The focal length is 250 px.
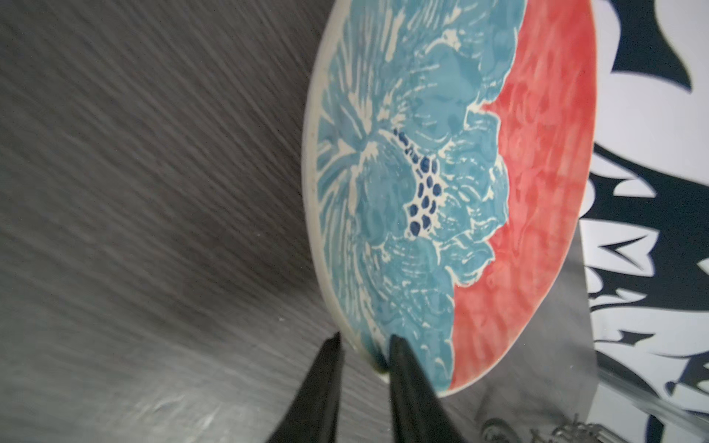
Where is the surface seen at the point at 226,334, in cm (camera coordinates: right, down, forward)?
(-5.1, 4.2, 9.3)

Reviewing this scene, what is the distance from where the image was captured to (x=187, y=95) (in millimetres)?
76

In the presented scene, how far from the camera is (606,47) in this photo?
226mm

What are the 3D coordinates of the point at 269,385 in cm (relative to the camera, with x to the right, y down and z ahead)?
(-4.0, 6.9, 10.6)

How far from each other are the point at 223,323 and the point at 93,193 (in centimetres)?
5.4

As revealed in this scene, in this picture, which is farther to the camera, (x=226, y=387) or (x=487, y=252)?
(x=487, y=252)

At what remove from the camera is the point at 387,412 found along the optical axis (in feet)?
0.522

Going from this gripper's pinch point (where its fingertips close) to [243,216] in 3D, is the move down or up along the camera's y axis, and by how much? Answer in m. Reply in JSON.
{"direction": "up", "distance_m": 0.049}

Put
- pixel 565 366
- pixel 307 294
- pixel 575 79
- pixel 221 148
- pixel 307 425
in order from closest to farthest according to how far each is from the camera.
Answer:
pixel 307 425, pixel 221 148, pixel 307 294, pixel 575 79, pixel 565 366

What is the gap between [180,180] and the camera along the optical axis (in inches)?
3.06

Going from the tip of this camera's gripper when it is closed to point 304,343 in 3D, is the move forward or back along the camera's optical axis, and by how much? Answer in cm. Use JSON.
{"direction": "forward", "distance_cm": 1.8}

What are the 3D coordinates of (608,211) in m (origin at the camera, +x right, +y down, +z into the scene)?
(0.344, -0.002, 0.345)

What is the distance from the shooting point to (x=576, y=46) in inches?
6.03

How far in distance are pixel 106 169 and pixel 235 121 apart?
0.120 feet

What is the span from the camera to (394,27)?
0.324ft

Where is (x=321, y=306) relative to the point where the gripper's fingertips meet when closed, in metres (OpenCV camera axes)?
(-0.019, -0.009, 0.022)

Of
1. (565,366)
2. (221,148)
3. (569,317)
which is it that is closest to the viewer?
(221,148)

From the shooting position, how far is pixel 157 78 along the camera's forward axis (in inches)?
2.80

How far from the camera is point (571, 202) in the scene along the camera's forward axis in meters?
0.192

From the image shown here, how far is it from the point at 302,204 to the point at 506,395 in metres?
0.313

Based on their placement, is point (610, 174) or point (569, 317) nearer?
point (610, 174)

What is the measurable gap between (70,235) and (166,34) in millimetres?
58

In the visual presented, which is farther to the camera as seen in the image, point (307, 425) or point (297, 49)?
point (297, 49)

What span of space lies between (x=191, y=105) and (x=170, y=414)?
9.8 centimetres

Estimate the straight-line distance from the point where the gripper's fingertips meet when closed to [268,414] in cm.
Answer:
5.3

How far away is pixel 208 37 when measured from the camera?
0.077m

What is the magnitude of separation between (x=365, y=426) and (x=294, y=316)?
3.61 inches
